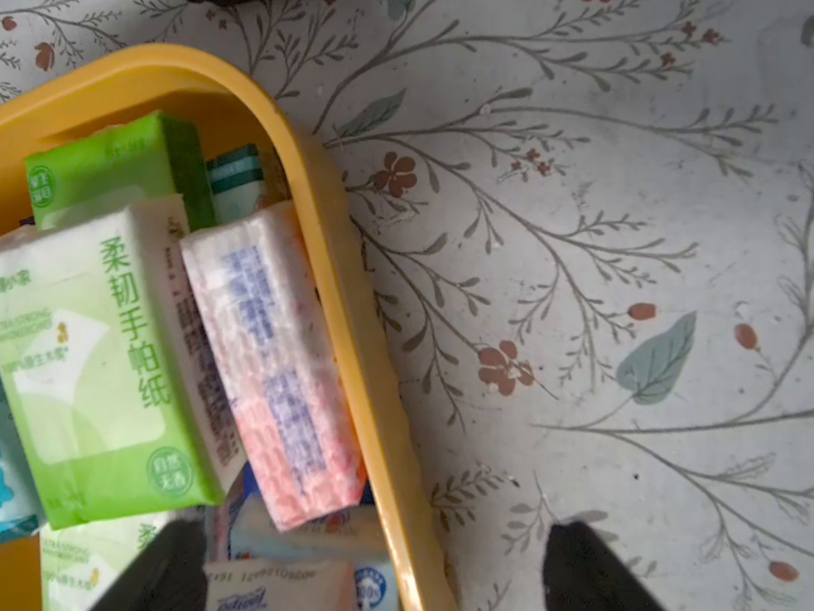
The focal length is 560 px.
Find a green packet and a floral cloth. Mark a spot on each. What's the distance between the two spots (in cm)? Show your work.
Green packet: pixel (137, 161), depth: about 17.3 cm
Floral cloth: pixel (767, 157), depth: about 17.9 cm
Difference across the image: about 19.9 cm
Depth difference = 17.9 - 17.3 = 0.6 cm
Total distance = sqrt(difference across the image^2 + depth difference^2) = sqrt(19.9^2 + 0.6^2) = 19.9 cm
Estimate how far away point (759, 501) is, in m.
0.185
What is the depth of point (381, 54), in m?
0.212
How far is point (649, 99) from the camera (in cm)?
18.7
